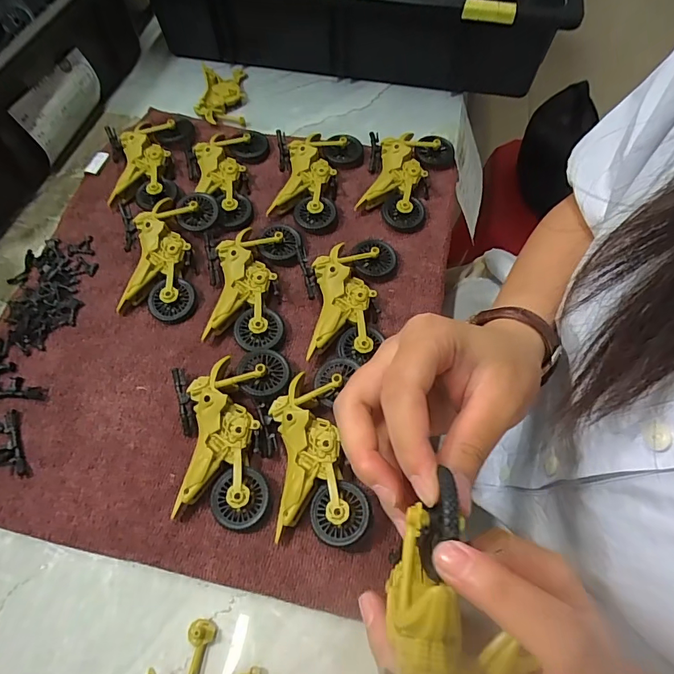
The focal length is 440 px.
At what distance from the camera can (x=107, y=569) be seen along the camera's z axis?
10.61 inches

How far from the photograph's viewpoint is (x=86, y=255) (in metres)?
0.370

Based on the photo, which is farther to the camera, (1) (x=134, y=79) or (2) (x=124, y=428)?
(1) (x=134, y=79)

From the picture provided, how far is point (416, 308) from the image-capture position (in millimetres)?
351

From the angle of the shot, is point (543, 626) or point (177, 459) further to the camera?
point (177, 459)

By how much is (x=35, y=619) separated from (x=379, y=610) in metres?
0.221

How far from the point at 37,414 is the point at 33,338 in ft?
0.203

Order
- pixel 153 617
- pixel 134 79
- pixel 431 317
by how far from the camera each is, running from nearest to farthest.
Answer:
pixel 431 317 → pixel 153 617 → pixel 134 79

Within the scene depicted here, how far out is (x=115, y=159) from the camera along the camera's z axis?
406 millimetres

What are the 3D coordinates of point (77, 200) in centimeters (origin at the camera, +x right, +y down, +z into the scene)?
(-23.4, -12.3, 39.4)

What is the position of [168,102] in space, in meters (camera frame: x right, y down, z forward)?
(-0.182, -0.254, 0.472)

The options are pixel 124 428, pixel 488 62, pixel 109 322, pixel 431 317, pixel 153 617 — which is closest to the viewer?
pixel 431 317

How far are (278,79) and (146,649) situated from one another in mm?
531

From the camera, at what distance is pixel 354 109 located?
0.471 meters

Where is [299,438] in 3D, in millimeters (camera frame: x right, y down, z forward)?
(-25, 66, 284)

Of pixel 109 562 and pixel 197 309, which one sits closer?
pixel 109 562

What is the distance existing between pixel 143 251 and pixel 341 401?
248 mm

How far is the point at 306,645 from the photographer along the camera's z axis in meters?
0.252

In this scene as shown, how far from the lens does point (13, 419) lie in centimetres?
30.3

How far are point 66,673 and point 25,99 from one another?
1.410ft

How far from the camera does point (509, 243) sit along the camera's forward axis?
31.09 inches

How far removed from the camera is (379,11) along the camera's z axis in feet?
1.370

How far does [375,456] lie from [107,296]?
0.280m
